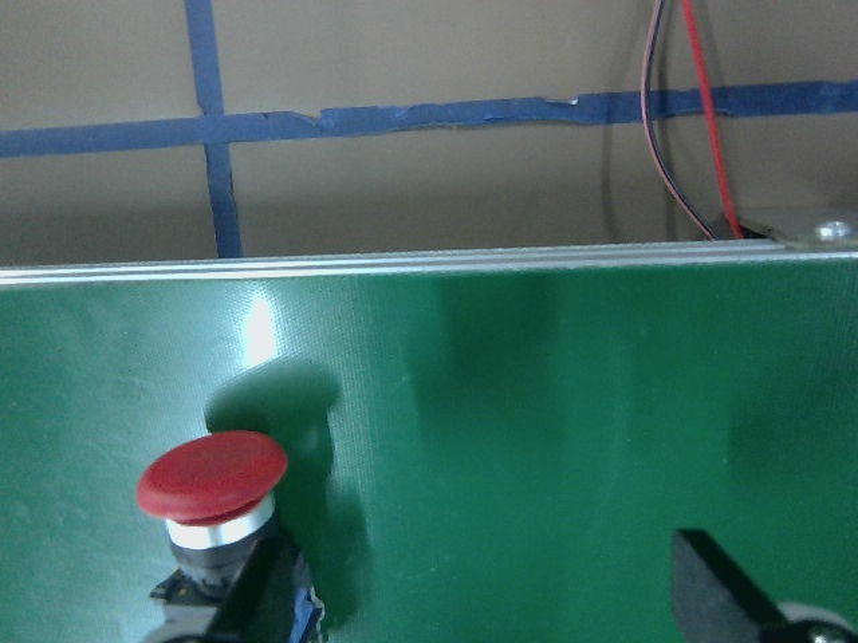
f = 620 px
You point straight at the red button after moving 71 millimetres to the left and 14 millimetres up.
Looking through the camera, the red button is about 167 millimetres away.
